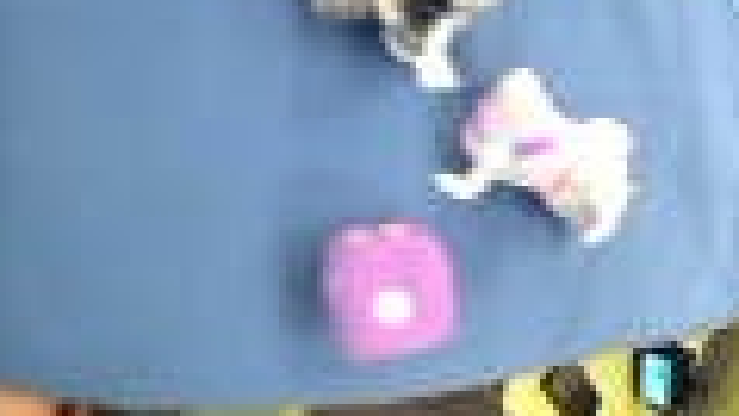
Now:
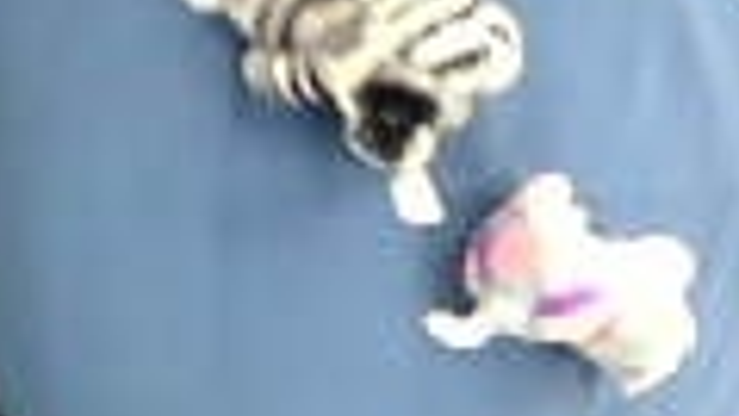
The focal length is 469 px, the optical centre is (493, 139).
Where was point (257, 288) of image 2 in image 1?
[319, 149]
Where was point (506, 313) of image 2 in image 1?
[493, 163]
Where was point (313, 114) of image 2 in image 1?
[360, 24]
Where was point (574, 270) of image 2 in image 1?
[540, 128]
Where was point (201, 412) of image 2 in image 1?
[276, 243]
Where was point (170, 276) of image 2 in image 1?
[258, 139]
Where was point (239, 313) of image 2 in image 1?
[306, 167]
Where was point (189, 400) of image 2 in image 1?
[268, 233]
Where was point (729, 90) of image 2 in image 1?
[664, 24]
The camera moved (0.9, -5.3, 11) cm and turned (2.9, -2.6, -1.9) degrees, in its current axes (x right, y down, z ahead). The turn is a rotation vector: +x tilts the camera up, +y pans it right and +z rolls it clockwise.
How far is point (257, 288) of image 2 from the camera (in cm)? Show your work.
Match in image 1: (319, 149)
Lens distortion: too large to triangulate
Depth by eye ≈ 20.7 cm
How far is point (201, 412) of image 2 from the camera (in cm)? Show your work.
Match in image 1: (276, 243)
Lens distortion: too large to triangulate
Depth by eye ≈ 18.3 cm
